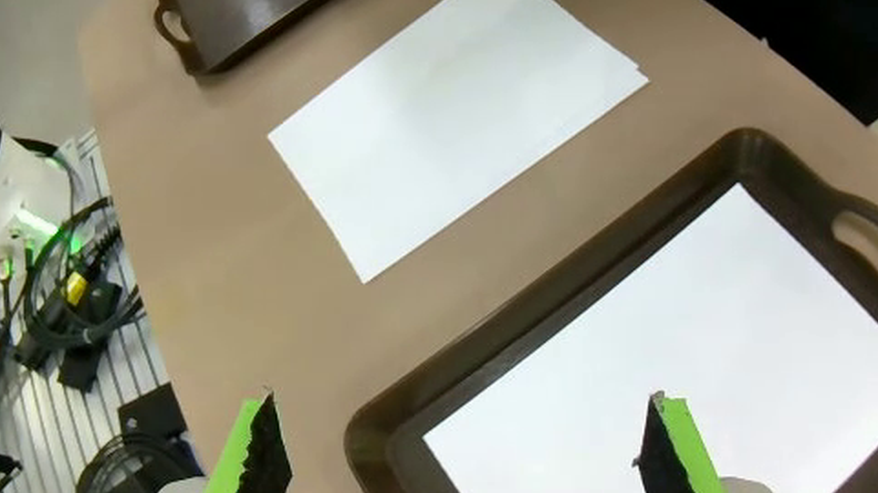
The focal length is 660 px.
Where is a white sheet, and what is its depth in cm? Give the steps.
Pixel: (497, 77)
Opposite edges: (315, 205), (575, 20)
Span in the image = sqrt((575 - 315)^2 + (205 - 20)^2) = 319 px
Physical span: about 29.6 cm
Depth = focal length * physical span / span in the image = 660 * 29.6 / 319 = 61.2 cm
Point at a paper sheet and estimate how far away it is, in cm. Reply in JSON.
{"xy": [732, 320], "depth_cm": 42.6}
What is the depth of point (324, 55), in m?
0.67
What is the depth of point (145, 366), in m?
0.73
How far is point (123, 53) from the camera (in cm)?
80.0
